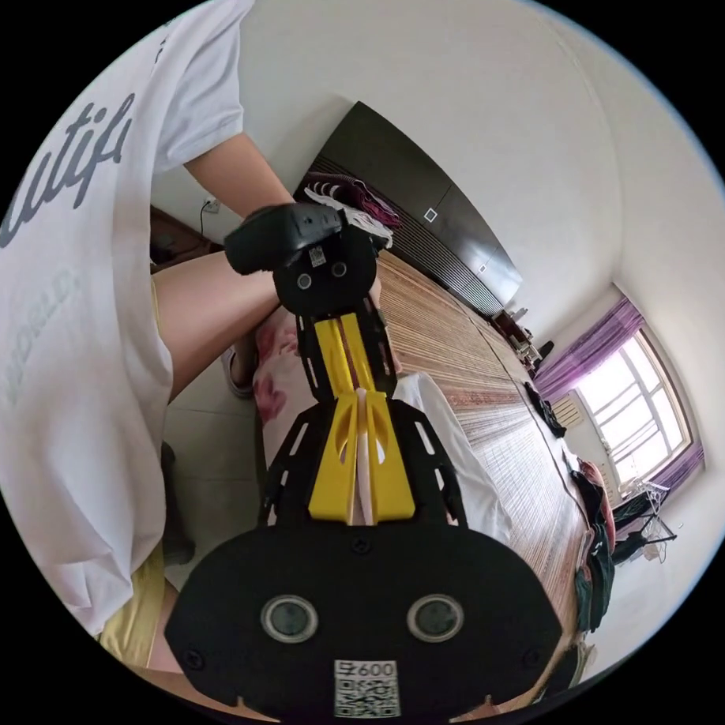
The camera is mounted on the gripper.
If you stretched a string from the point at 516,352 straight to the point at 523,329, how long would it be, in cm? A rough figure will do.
Roughly 59 centimeters
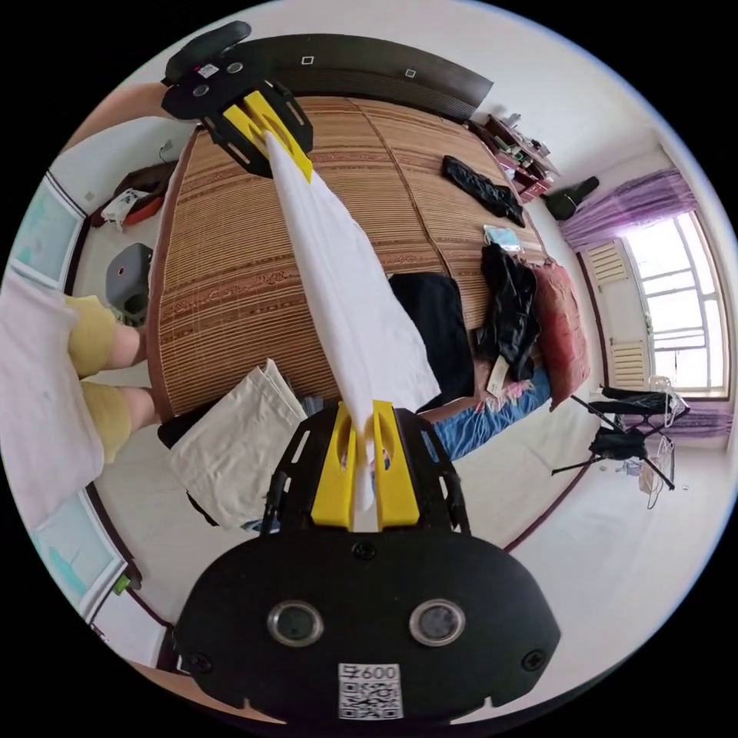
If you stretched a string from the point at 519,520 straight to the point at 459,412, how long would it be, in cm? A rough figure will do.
Roughly 180 centimeters
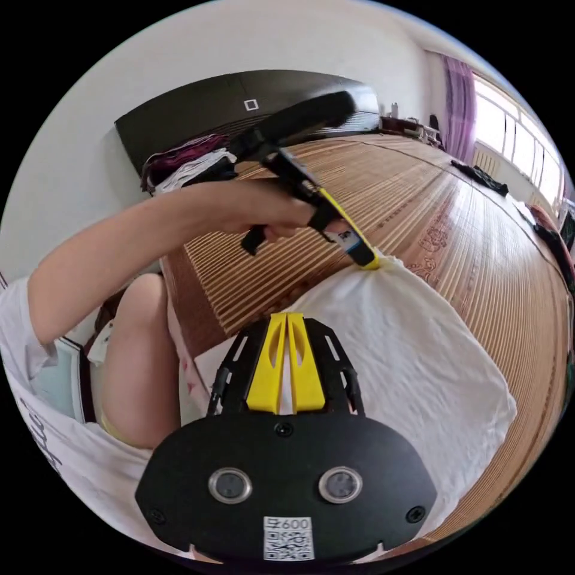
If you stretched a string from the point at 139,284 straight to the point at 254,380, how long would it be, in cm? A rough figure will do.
Roughly 43 centimeters
